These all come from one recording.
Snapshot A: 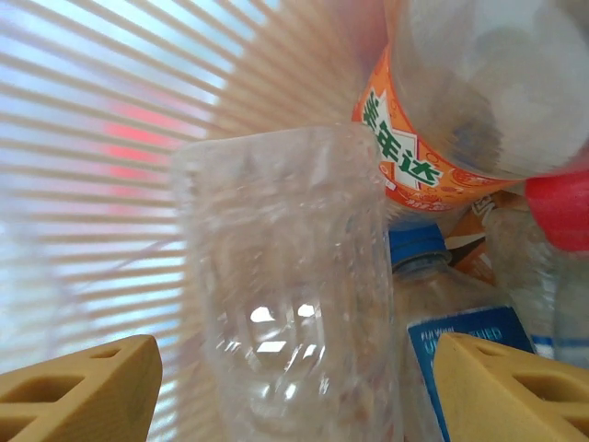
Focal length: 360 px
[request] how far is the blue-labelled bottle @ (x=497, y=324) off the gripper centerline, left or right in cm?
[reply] right 6.9
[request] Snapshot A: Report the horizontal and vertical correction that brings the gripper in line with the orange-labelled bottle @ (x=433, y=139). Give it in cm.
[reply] right 3.3 / up 5.0
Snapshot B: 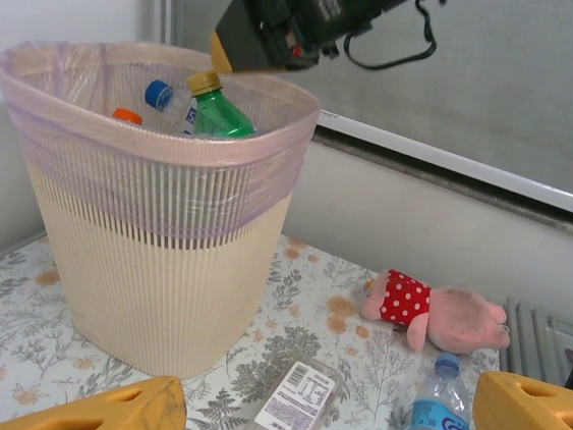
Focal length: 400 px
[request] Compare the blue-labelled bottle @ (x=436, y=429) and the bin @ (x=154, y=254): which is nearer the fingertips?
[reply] bin
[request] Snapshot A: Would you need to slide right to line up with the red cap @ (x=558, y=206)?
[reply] yes
